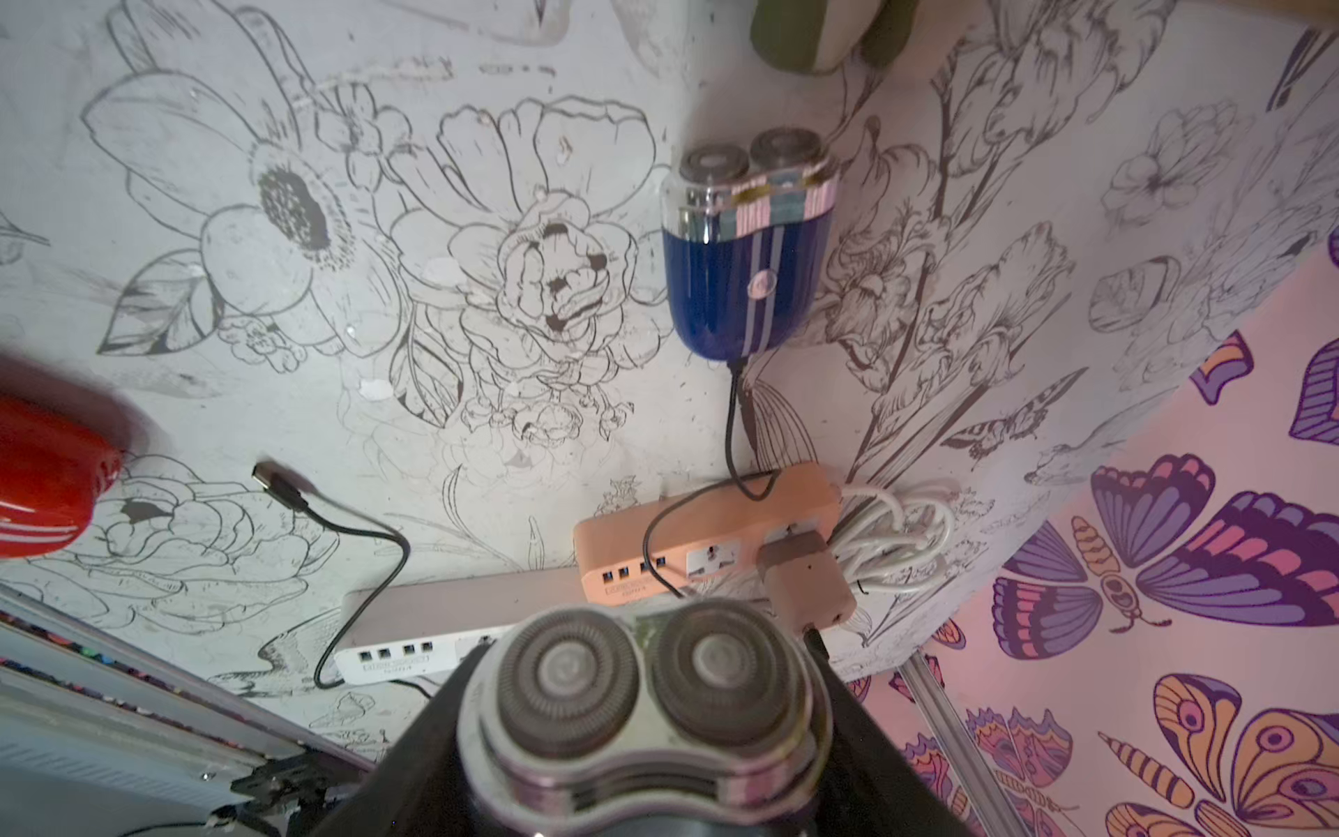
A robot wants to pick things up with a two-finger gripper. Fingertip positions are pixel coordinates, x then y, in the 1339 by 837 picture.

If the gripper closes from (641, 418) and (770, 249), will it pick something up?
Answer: No

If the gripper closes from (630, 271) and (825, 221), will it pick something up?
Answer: Yes

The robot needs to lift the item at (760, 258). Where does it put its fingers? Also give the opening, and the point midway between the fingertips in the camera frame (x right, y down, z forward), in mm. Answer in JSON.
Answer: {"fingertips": [[672, 341], [819, 110]], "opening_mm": 90, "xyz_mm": [32, -58, 172]}

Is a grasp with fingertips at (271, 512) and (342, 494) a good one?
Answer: Yes

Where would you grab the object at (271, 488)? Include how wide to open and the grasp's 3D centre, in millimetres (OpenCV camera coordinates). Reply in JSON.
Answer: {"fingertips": [[270, 506], [328, 486]], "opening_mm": 27, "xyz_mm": [-155, 36, 209]}

